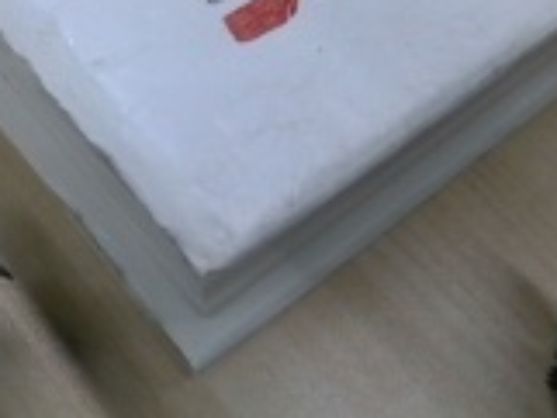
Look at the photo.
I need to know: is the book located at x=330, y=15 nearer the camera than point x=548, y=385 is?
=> yes
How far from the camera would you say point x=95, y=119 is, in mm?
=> The depth is 73 millimetres.
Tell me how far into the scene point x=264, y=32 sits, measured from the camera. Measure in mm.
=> The camera is 79 millimetres from point x=264, y=32.
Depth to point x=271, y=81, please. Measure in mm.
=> Roughly 77 millimetres.
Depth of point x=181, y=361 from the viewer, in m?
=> Close to 0.103 metres.
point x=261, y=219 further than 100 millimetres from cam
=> no
